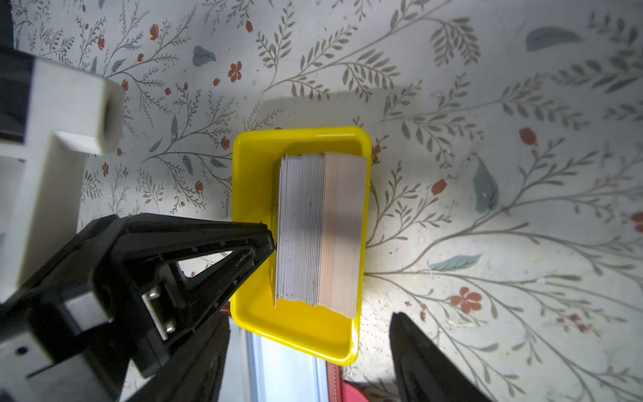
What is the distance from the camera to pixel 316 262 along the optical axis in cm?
13.1

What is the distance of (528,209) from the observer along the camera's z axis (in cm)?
12.7

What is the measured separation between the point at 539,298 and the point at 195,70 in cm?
31.2

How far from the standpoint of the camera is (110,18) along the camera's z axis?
276 millimetres

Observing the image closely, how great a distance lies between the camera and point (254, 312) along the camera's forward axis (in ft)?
0.549

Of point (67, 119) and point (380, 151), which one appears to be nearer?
point (67, 119)

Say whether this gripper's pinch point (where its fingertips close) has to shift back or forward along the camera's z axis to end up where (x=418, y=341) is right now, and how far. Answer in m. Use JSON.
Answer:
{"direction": "back", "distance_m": 0.020}

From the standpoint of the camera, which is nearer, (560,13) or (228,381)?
(560,13)

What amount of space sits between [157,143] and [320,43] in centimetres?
20.4

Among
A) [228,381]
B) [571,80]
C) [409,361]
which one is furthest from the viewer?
[228,381]

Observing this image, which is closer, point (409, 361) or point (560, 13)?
point (409, 361)

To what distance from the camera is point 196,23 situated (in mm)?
219

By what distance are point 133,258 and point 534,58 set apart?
22.3 centimetres

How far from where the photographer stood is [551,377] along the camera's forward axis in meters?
0.126

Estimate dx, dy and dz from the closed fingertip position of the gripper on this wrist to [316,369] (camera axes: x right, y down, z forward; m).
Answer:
(0.003, 0.078, 0.085)

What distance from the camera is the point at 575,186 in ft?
0.389

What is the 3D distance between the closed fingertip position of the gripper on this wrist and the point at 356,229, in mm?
49

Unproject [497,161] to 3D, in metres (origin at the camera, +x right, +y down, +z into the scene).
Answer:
(0.108, -0.020, 0.131)

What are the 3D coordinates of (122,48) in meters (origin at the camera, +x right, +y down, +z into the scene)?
(-0.225, -0.165, 0.268)

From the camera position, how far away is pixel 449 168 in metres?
0.141

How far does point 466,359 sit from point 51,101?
236 mm

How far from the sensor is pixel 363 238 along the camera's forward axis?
120mm

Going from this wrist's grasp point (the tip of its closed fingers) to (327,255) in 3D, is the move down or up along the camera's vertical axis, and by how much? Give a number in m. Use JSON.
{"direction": "up", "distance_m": 0.020}

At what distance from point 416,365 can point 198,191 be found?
22.4 cm

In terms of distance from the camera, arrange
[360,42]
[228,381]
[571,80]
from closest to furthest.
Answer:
[571,80] → [360,42] → [228,381]

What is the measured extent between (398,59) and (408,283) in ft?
0.462

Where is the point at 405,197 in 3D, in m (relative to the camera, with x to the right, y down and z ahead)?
(0.063, 0.000, 0.152)
